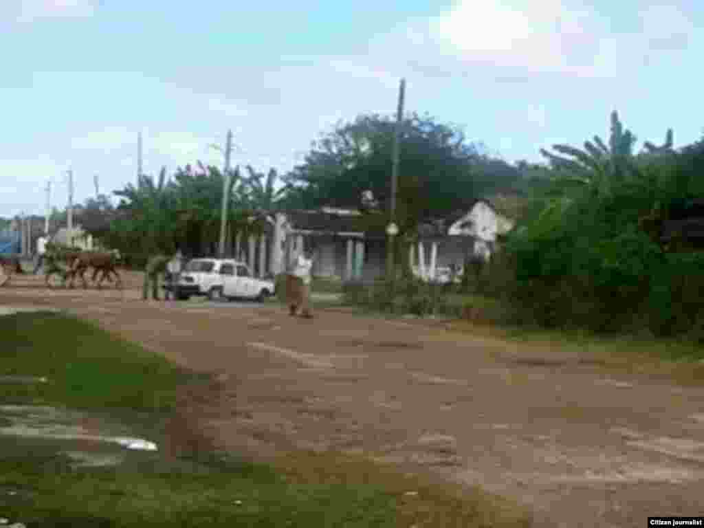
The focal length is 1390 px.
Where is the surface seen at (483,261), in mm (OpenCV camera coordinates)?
(4468, -82, 47094)

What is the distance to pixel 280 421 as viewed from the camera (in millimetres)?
15102

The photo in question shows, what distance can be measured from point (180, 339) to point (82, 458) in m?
16.6

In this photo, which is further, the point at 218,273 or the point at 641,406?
the point at 218,273

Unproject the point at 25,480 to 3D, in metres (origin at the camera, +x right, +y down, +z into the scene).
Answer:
(-2.35, 1.56, 9.98)

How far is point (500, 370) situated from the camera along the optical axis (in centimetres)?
2309

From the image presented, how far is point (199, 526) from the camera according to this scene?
8.48 metres

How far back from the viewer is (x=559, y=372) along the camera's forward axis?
76.3 ft

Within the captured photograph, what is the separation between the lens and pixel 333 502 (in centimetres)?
966

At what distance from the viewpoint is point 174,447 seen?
12586 mm

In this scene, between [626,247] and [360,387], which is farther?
[626,247]

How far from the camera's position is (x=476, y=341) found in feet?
104

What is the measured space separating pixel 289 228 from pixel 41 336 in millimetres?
52190

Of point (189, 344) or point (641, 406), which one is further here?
point (189, 344)

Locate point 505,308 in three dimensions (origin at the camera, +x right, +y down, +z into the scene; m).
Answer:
(4.21, 1.22, 38.06)

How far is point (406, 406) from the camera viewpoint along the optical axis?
55.2ft

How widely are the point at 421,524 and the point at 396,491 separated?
135 centimetres

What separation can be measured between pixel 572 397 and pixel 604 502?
28.4ft

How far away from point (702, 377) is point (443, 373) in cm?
459

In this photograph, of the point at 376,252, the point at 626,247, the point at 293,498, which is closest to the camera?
the point at 293,498

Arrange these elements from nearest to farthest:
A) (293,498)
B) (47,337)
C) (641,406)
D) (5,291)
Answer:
(293,498) < (641,406) < (47,337) < (5,291)

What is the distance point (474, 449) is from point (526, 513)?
3423 mm

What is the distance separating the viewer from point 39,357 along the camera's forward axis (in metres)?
21.8
